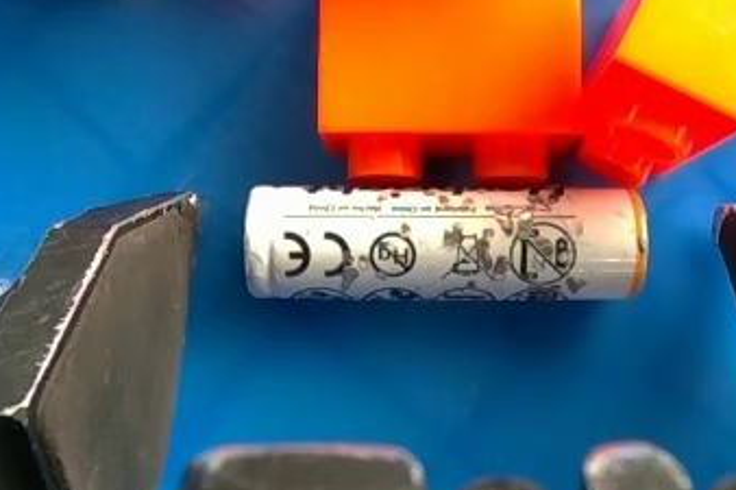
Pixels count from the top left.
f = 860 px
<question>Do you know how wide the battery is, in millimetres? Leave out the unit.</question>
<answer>13</answer>
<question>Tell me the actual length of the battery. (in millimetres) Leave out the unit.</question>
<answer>47</answer>
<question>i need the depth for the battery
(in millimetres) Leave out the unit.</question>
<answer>100</answer>
